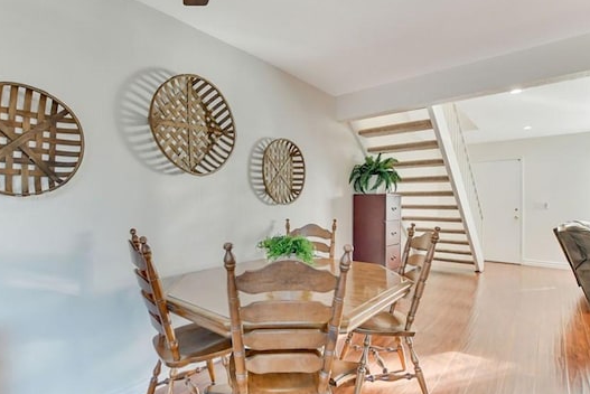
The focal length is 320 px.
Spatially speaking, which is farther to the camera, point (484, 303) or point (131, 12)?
point (484, 303)

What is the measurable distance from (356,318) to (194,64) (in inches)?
80.0

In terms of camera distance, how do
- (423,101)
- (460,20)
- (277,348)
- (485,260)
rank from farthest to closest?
(485,260)
(423,101)
(460,20)
(277,348)

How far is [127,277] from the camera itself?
1.88 m

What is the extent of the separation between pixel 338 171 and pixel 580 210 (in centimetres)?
474

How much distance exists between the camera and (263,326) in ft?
3.97

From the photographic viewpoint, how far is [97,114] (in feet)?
5.82

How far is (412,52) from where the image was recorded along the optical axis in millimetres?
2805

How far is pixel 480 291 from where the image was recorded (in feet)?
14.4

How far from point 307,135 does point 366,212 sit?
1271 millimetres

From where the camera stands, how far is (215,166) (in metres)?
2.41

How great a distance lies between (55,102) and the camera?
1.57 meters

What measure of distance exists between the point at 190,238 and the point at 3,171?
1126 mm

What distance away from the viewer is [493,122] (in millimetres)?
5212

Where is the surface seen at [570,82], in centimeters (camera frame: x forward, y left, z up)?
(353, -285, 120)

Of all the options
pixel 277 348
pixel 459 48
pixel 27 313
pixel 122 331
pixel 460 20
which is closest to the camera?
pixel 277 348

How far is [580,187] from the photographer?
19.2ft

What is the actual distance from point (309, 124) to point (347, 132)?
84cm

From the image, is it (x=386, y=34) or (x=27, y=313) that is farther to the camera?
(x=386, y=34)

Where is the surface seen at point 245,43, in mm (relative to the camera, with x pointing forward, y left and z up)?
(2558, 407, 1251)

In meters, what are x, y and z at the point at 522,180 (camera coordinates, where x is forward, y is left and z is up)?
(6.32, -4.24, 0.31)

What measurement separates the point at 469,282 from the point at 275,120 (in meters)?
3.85

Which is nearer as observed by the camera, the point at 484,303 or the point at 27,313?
the point at 27,313
